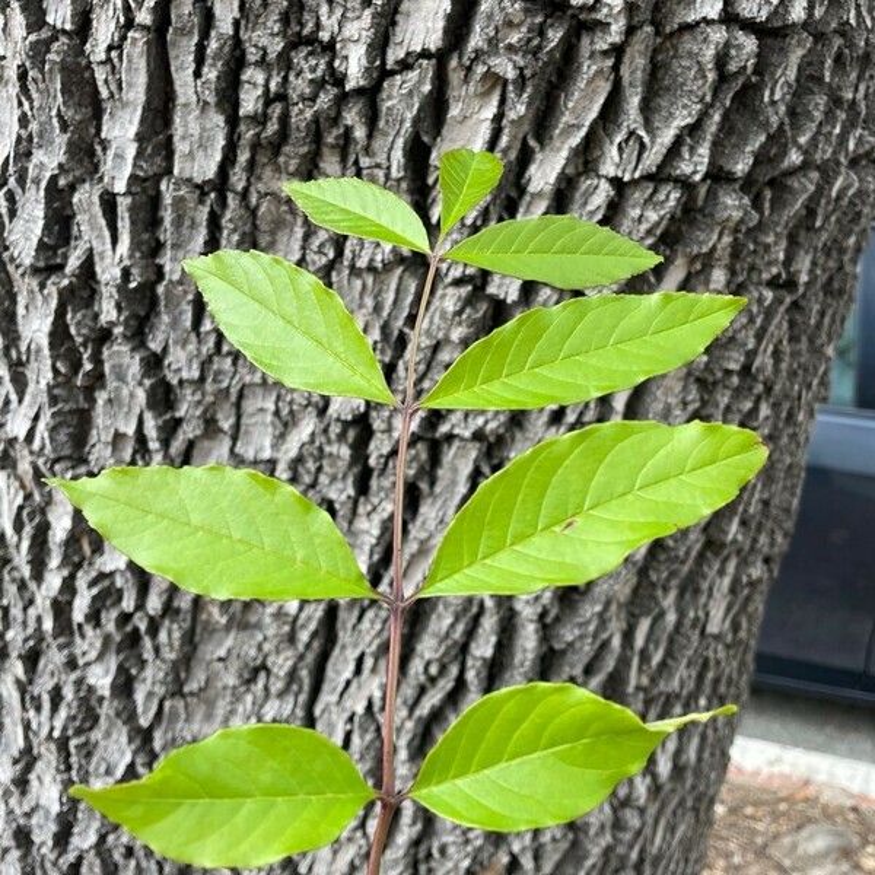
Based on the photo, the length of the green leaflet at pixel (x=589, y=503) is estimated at 7.1 centimetres.
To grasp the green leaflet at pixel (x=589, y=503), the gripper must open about 2.8 centimetres.
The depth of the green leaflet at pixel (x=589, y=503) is 31.0 centimetres.
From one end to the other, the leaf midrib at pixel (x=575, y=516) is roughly 7.1 centimetres.
